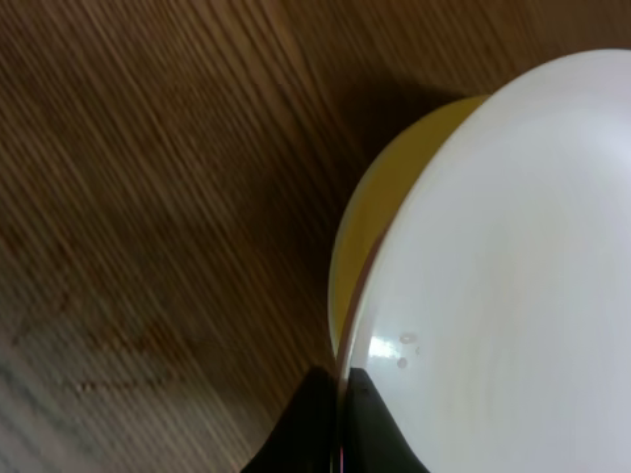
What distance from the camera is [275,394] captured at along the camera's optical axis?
0.624 feet

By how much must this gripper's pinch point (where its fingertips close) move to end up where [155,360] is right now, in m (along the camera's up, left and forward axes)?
(-0.016, 0.068, 0.080)

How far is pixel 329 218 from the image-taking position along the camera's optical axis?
19.9 centimetres

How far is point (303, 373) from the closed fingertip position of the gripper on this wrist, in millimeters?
104

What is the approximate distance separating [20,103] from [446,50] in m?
0.193

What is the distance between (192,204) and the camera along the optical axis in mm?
180

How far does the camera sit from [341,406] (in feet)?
0.267

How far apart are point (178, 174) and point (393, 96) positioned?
4.30 inches

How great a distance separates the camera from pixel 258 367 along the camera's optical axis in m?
0.188

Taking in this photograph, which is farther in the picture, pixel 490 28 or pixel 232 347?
pixel 490 28

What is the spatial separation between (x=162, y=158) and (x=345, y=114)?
0.276 feet

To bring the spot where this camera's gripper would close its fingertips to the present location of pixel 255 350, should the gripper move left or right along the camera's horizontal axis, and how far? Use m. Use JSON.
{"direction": "left", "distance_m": 0.030}

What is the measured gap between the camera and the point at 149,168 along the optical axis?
17.5 centimetres

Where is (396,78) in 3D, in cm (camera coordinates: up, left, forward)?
(7.9, -4.0, 21.0)

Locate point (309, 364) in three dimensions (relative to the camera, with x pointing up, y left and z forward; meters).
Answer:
(-0.059, 0.002, 0.196)

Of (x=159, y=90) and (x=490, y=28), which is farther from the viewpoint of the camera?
(x=490, y=28)

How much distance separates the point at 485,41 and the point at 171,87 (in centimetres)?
16.7

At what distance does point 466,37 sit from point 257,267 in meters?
0.164

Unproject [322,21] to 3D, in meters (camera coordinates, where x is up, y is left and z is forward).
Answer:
(0.100, -0.004, 0.198)

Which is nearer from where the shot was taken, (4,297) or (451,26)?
(4,297)

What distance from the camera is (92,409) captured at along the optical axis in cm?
16.8

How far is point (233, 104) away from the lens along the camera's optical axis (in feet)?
0.609

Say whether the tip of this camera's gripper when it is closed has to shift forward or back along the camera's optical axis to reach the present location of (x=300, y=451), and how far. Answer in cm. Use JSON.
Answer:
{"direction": "back", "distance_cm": 3.5}

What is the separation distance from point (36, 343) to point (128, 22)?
0.422 feet

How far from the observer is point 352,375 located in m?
0.086
